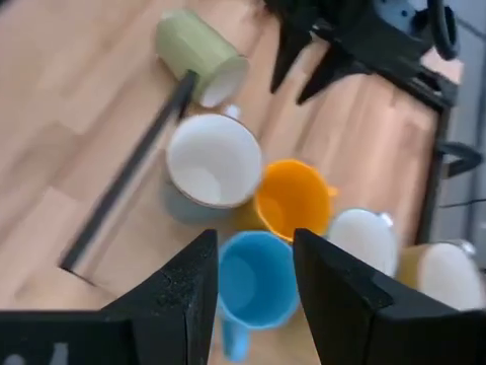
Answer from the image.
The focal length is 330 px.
If this photo is mirrored horizontally, which side of the blue mug at (258, 293) will the white mug at (359, 232) be on, left or right? left
Mirror the photo across its vertical centre line. From the blue mug at (258, 293), which way is the white mug at (359, 232) now, right or left? left
Which side of the orange mug at (290, 204) do I put my fingers on to slide it closer to the gripper, left or right, in the camera view? right
In pixel coordinates with the origin at the top-left and y increasing downward, which has the smaller y value: the white mug at (359, 232) or the blue mug at (258, 293)? the white mug
